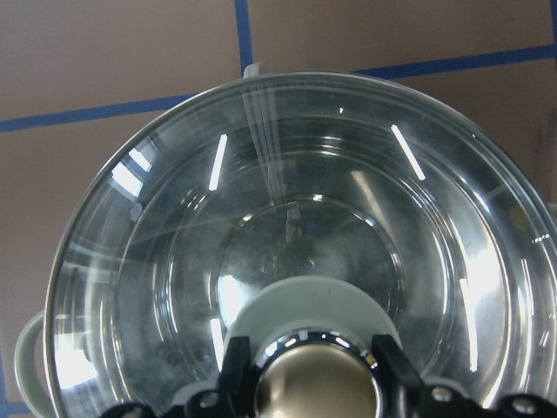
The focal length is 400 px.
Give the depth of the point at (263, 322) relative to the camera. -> around 6.1in
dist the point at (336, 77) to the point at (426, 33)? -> around 6.5in
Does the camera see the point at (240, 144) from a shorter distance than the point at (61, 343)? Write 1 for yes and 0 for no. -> 0
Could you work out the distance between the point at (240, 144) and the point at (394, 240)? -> around 4.4in
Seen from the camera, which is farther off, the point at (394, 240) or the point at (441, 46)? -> the point at (441, 46)
